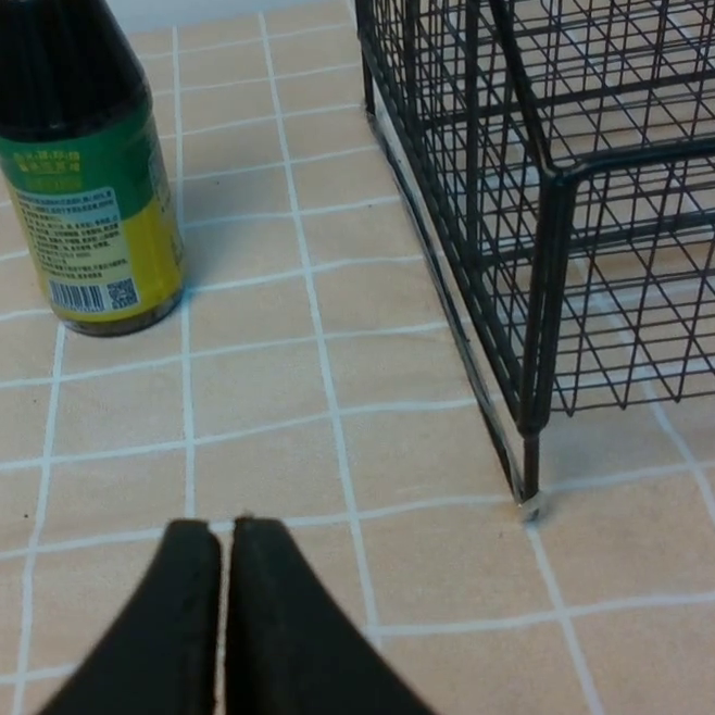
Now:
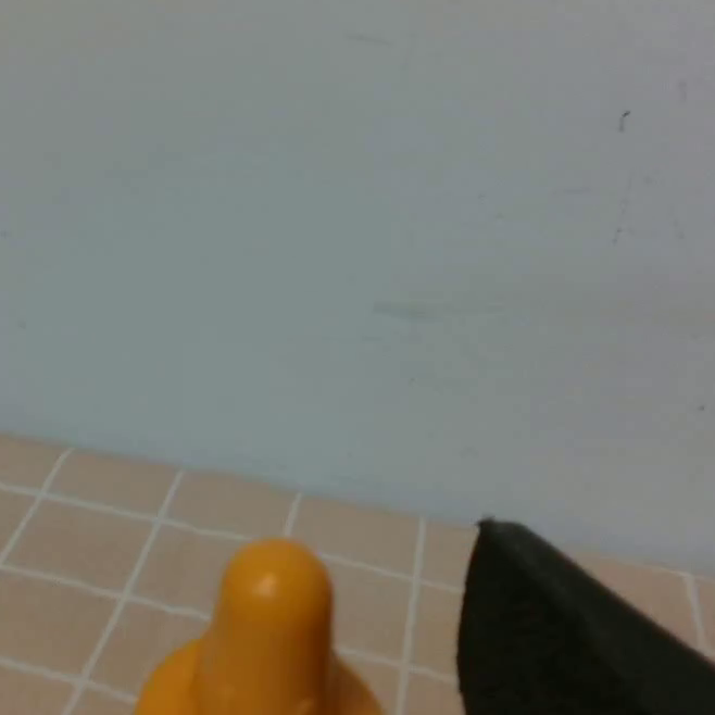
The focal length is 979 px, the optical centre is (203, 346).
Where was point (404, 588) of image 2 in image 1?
[174, 60]
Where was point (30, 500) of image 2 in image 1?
out of view
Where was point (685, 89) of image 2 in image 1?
out of view
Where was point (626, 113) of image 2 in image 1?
out of view
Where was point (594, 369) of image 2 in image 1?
out of view
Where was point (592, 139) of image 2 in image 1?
out of view
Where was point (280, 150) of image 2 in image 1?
out of view
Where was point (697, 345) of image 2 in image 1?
out of view
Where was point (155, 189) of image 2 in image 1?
out of view
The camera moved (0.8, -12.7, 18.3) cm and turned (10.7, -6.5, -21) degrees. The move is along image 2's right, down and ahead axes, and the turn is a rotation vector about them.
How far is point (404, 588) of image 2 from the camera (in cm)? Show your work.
In image 1: (174, 60)
Lens distortion: small
With the camera's turn undone = (174, 60) rotated by (-10.7, 6.5, 21) degrees = (351, 273)
Parallax in y = 273 - 588 = -315 px
Pixels from centre = 273 - 346 = -73 px
Depth = (focal length * move down - pixels from centre * move ahead) / parallax = (979 * (-12.7) - (-73) * 18.3) / (-315) = (-12433.3 - (-1335.9)) / (-315) = -11097.4 / (-315) = 35.2 cm
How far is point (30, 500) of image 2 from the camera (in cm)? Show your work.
In image 1: out of view, so can't triangulate
Depth by eye: about 37.9 cm
